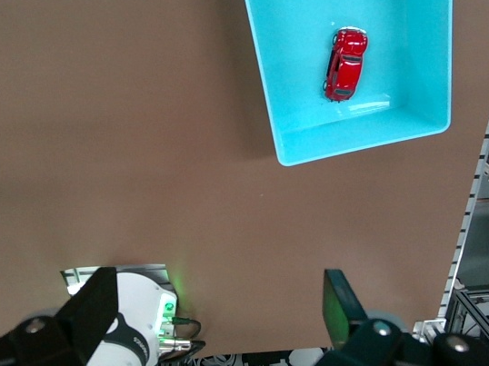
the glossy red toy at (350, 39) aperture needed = 0.048 m.
